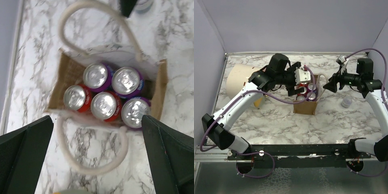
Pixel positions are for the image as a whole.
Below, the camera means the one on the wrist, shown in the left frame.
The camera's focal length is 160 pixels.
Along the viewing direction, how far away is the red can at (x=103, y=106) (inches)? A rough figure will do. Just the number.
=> 12
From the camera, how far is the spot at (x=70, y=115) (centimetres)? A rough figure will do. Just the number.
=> 32
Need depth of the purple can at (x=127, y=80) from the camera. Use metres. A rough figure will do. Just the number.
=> 0.30
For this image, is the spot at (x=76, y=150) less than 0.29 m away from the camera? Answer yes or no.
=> No.
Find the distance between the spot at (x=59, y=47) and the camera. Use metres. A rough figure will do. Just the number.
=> 0.52
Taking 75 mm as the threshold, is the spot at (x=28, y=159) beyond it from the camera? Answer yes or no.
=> Yes.
